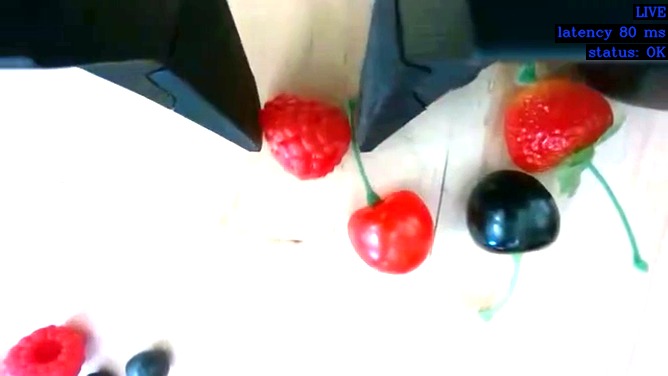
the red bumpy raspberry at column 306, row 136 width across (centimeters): 2.6
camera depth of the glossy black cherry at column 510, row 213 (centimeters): 9.4
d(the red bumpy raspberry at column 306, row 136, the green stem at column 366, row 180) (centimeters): 2.7
